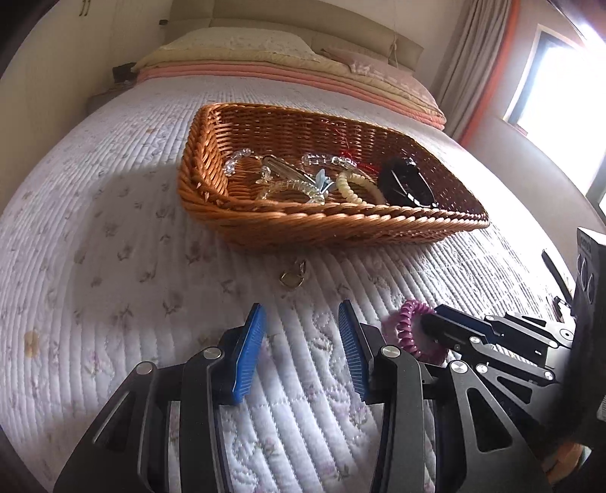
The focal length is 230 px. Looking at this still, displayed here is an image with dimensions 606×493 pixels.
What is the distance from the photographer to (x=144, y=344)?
101 millimetres

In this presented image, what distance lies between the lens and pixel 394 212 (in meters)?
0.133

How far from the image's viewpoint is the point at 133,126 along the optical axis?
26.5 centimetres

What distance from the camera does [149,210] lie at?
6.41 inches

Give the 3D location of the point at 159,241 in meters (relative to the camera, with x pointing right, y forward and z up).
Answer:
(-0.105, 0.147, 0.007)

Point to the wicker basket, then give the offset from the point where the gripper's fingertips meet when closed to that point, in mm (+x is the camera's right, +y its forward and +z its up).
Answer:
(340, 224), offset (19, -13, 48)

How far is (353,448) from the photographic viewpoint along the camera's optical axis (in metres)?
0.091

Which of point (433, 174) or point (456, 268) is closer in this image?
point (456, 268)

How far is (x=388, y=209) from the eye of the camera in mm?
130

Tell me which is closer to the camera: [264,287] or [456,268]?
[264,287]

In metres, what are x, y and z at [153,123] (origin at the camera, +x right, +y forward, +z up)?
(-0.242, 0.278, 0.206)

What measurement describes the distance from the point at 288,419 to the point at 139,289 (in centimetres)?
11.7

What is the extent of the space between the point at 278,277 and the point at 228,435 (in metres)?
0.104

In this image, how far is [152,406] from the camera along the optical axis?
0.046 metres

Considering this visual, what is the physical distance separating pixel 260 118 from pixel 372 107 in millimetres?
833

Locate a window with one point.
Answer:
[560, 87]

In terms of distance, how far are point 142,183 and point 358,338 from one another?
228 millimetres

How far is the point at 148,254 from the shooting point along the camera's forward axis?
13.8 centimetres

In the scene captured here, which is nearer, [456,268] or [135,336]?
[135,336]
